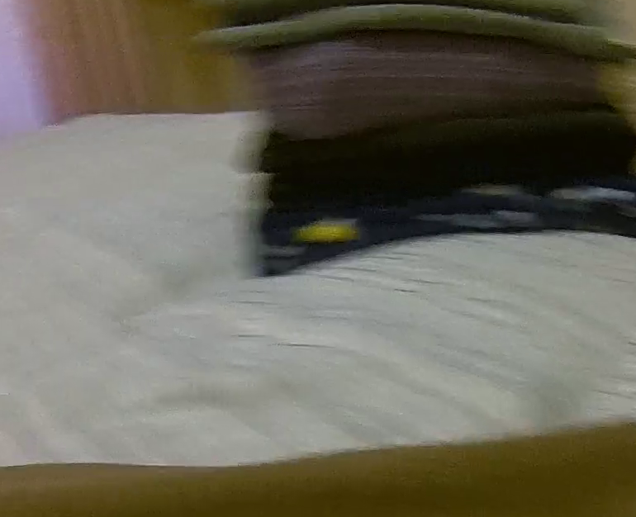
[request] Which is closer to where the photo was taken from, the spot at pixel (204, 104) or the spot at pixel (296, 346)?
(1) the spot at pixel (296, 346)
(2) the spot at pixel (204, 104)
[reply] 1
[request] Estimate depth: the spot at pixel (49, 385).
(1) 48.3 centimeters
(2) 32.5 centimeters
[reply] 2
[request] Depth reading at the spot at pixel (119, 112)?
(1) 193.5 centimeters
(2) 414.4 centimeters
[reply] 1
